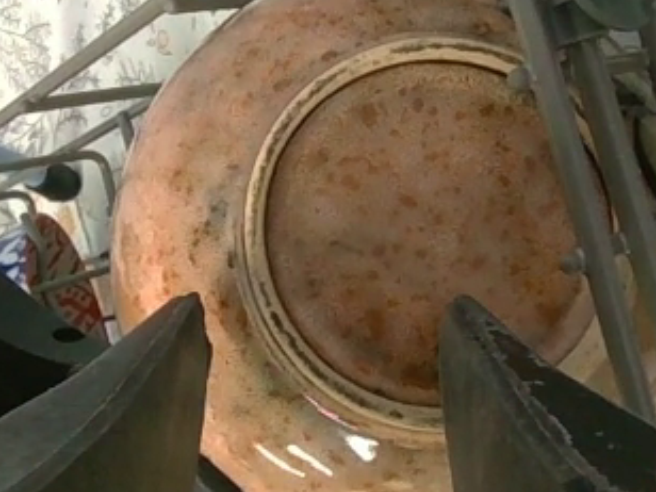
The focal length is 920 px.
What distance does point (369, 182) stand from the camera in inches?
6.20

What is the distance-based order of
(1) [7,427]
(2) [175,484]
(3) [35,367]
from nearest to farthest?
(1) [7,427]
(2) [175,484]
(3) [35,367]

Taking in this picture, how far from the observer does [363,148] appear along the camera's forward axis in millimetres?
158

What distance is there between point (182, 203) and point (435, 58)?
5.3 cm

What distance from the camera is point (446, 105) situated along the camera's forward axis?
15.7 centimetres

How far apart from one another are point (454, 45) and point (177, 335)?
72mm

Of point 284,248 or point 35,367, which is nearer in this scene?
point 284,248

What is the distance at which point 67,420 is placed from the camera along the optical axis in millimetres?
92

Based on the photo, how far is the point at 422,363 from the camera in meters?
0.157

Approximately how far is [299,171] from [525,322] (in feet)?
0.151

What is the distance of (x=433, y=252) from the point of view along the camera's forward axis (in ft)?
0.515

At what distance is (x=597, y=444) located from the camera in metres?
0.085

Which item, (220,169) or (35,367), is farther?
(35,367)

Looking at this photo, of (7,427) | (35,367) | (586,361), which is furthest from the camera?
(35,367)

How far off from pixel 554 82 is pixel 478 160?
0.78 inches

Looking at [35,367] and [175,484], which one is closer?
[175,484]

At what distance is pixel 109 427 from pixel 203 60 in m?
0.102

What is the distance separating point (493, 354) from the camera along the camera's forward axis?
0.113 meters

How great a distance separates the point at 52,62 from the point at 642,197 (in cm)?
37.3

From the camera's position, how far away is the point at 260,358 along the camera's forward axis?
0.161 metres

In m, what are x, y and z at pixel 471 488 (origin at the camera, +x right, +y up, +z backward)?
(0.017, -0.029, -0.113)

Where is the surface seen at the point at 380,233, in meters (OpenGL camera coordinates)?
(0.009, 0.002, -0.157)

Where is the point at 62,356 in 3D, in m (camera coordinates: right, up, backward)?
(-0.069, -0.029, -0.240)
